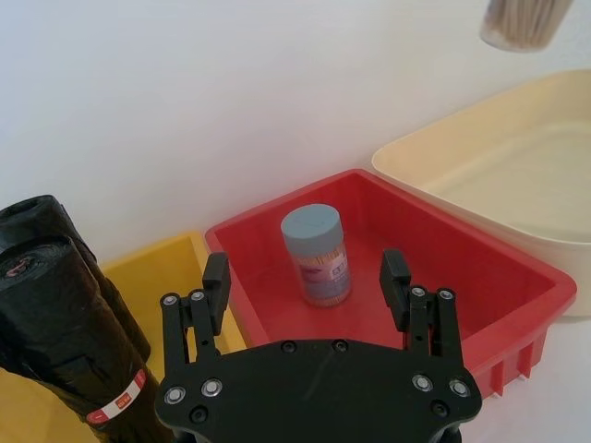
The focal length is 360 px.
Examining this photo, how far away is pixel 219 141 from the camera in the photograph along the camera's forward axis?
370 mm

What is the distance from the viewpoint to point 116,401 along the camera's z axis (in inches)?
7.95

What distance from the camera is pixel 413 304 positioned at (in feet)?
0.470

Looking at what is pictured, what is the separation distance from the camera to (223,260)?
0.164 meters

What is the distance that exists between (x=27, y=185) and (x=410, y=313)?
12.77 inches

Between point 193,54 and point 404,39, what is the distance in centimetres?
25.8

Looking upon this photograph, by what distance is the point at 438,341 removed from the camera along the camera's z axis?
0.428ft

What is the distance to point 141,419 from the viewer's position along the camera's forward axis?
0.217 metres

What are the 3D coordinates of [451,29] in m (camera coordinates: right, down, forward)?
(0.203, -0.251, 0.466)

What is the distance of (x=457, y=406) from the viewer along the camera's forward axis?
0.096m

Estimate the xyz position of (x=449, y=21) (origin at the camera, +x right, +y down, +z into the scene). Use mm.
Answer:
(198, -258, 460)

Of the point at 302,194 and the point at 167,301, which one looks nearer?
the point at 167,301

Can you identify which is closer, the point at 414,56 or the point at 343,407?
the point at 343,407

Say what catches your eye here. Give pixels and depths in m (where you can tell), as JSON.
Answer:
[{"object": "blue-lidded jar", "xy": [316, 255], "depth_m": 0.299}, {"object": "red-and-white band", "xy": [119, 403]}, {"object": "garbage bag", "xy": [69, 333], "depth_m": 0.177}]

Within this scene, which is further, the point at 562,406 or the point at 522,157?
the point at 522,157

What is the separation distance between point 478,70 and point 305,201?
13.40 inches

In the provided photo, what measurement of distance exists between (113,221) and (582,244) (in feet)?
1.225

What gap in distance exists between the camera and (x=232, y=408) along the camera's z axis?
0.314ft
